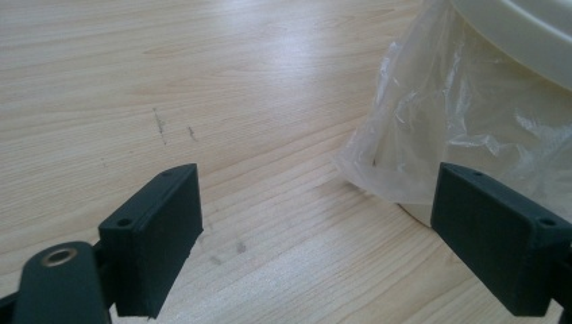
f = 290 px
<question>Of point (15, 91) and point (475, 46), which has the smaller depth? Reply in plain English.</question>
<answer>Point (475, 46) is nearer.</answer>
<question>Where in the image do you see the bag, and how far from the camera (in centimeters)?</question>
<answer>(466, 115), 13.7 cm</answer>
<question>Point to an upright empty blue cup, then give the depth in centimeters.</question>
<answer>There isn't an upright empty blue cup in this view.</answer>
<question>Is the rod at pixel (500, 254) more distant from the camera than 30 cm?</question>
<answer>I don't see any rod in this image.</answer>
